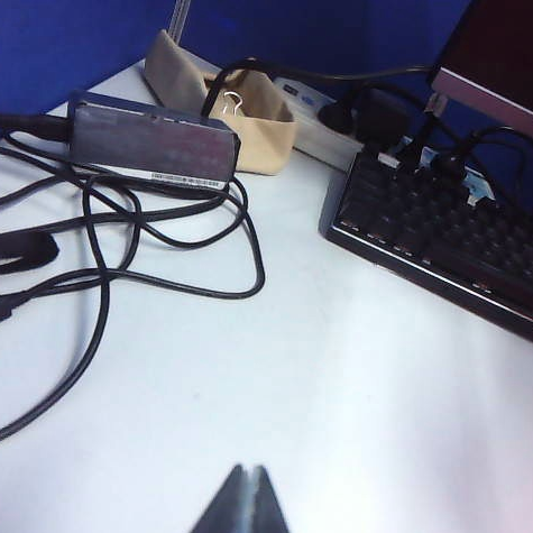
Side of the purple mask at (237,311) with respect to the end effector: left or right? no purple mask in view
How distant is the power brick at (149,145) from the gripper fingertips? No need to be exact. 29 cm
